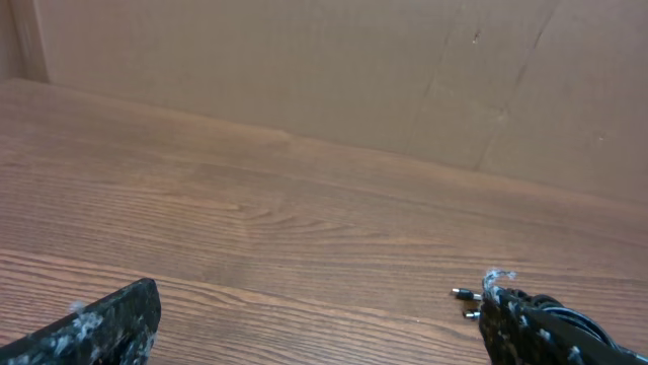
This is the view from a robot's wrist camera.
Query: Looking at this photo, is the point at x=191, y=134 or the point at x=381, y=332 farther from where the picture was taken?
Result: the point at x=191, y=134
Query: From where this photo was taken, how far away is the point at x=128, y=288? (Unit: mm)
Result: about 83 mm
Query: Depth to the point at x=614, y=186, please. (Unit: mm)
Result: about 651 mm
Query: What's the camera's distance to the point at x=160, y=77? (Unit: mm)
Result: about 575 mm
